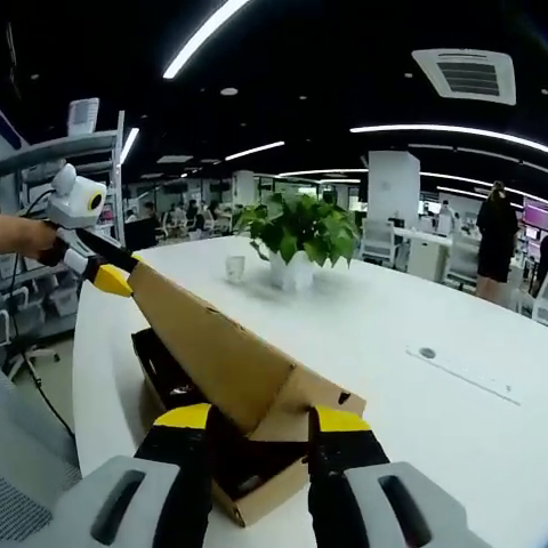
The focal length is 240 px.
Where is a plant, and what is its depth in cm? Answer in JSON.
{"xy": [292, 223], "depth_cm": 62.2}
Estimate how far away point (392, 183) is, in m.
4.431
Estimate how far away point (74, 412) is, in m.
0.257
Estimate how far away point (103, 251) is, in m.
0.291
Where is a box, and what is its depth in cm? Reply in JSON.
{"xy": [260, 388], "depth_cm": 9.7}
